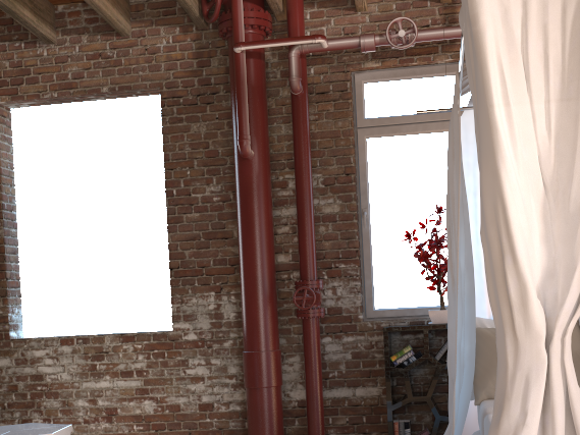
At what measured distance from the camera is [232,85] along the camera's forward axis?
642 cm

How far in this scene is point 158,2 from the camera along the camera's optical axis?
6.85 meters

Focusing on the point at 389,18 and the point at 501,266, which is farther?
the point at 389,18

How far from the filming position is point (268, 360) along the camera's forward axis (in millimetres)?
6189

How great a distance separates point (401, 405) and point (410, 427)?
18 cm

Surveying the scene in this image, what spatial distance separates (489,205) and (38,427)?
8.92ft

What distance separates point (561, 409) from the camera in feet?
9.11

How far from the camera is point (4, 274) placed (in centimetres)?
689

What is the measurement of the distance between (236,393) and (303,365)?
1.76 ft

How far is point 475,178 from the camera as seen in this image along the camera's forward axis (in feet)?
16.8

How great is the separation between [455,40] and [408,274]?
1.67m

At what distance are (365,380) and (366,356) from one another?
0.18 m

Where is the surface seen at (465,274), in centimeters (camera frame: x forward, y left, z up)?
(455, -89, -29)

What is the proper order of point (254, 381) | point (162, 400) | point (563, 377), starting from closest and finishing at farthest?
point (563, 377) < point (254, 381) < point (162, 400)

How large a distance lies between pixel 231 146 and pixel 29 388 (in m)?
2.40

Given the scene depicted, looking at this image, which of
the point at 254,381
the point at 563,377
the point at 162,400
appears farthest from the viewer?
the point at 162,400

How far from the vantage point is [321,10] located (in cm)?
664

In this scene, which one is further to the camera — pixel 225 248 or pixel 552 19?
pixel 225 248

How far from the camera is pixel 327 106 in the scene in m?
6.58

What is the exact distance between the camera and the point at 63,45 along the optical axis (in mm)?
6957

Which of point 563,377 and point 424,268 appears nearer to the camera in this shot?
point 563,377

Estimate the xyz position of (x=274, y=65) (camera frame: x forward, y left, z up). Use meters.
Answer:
(6.66, 0.12, 1.09)

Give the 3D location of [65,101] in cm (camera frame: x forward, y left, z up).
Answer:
(710, 174, 89)
